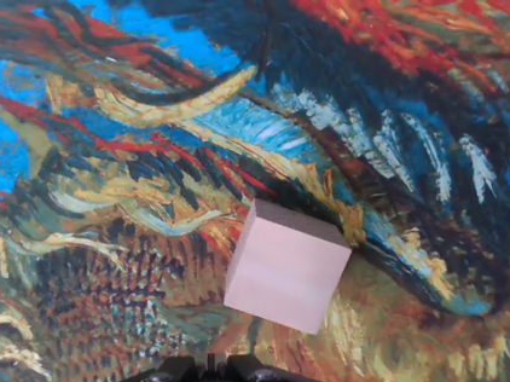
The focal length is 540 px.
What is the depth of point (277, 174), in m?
0.362
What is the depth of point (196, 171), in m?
0.364
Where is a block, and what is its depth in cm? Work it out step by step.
Location: (291, 254)
Edge pixels: (269, 319), (305, 215)
Span in the image = sqrt((305 - 269)^2 + (319 - 215)^2) = 110 px
True span: about 7.0 cm
Distance = focal length * true span / span in the image = 540 * 7.0 / 110 = 34.4 cm
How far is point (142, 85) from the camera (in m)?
0.352
